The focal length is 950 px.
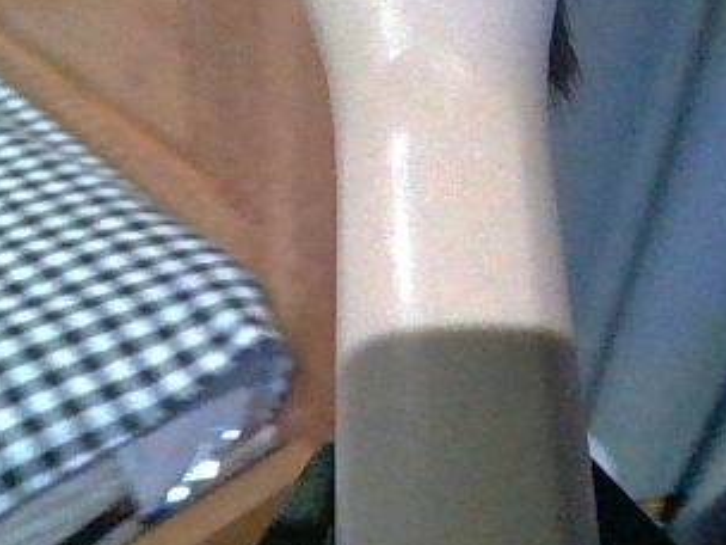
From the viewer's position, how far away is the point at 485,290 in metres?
0.085

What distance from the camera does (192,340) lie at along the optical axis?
0.533 metres

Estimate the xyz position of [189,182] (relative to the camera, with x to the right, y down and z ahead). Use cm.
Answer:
(-10.5, -5.5, 58.1)

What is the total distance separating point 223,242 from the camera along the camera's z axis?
0.587 meters

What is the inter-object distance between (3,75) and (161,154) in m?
0.256

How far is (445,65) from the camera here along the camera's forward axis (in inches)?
3.72

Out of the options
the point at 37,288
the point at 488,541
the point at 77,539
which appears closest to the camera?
the point at 488,541

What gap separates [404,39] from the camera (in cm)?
9.6

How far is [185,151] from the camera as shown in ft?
1.861

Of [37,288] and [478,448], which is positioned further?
[37,288]

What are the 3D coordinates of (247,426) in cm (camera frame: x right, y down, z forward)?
(-6.1, 8.1, 49.9)

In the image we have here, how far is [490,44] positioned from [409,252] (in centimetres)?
2.4

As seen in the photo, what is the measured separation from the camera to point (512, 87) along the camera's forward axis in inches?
3.76

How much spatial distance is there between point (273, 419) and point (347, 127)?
421 millimetres

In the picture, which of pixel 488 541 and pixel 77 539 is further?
pixel 77 539

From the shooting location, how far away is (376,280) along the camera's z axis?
88mm

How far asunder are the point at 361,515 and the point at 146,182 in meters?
0.572

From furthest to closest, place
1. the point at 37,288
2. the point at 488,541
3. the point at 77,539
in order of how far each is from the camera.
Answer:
the point at 37,288, the point at 77,539, the point at 488,541

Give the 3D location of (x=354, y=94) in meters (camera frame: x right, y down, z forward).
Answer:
(-0.001, -0.018, 0.098)

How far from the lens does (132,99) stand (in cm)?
59.8

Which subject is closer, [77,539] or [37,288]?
[77,539]

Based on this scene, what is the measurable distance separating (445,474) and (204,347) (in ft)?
1.512

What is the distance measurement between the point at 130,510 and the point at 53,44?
0.357m
